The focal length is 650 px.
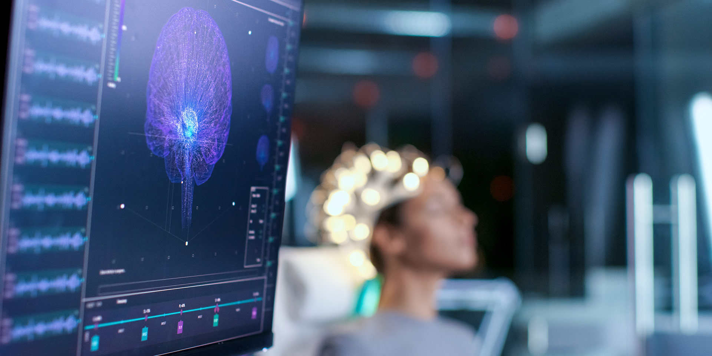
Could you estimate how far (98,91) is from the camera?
0.65 metres

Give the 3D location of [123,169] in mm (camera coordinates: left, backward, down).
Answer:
(247, -690, -9)

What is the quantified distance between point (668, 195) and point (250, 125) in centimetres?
264

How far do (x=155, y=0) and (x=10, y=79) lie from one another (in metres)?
0.20

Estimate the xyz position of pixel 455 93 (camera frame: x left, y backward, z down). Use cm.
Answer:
(-99, -650, -85)

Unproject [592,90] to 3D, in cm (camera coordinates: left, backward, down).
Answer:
(-235, -645, -87)

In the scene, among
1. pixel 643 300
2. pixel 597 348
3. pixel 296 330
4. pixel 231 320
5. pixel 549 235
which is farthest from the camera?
pixel 549 235

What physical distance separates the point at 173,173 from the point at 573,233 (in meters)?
6.01

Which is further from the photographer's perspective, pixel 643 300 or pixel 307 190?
pixel 307 190

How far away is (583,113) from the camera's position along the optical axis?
21.0 ft

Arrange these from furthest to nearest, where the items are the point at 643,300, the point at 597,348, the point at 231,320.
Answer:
the point at 597,348 → the point at 643,300 → the point at 231,320

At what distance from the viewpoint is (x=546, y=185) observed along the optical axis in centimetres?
634

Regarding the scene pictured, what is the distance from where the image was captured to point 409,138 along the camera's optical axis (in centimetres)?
650

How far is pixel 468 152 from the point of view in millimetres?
6543

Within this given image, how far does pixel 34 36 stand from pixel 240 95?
316 millimetres

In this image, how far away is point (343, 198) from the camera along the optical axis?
1968 millimetres

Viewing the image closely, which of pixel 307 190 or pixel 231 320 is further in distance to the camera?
pixel 307 190

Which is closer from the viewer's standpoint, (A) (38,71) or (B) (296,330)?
(A) (38,71)

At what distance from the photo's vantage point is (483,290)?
3672mm

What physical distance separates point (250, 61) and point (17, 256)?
0.41 meters

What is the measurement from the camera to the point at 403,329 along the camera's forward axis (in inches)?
66.2

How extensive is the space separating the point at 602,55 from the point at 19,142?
21.5ft

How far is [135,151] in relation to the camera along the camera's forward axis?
706 millimetres
